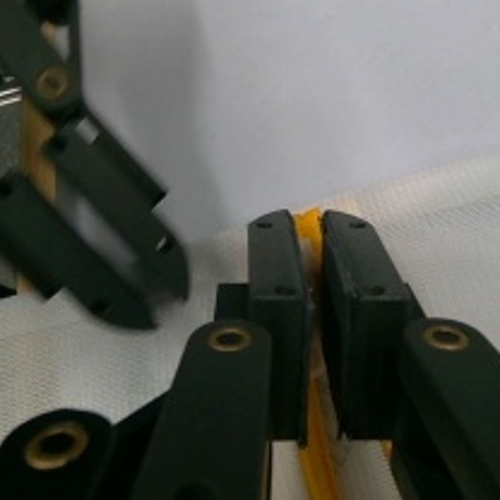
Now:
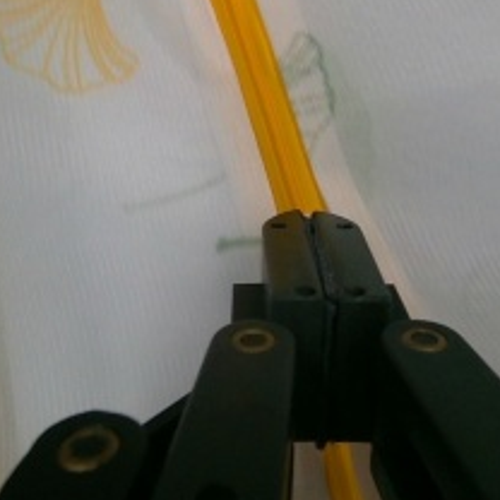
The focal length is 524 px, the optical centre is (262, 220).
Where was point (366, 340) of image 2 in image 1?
on the gripper
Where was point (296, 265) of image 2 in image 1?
on the gripper
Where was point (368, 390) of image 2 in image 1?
on the gripper
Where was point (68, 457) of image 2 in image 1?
on the gripper
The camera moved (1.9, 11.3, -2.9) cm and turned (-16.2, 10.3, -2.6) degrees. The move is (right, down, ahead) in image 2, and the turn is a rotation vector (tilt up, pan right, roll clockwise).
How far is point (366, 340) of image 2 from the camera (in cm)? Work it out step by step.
Match in image 1: it moves with the camera, so can't triangulate
Estimated depth ≈ 7.6 cm
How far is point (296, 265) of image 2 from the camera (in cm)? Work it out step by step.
Match in image 1: it moves with the camera, so can't triangulate
Estimated depth ≈ 8.3 cm
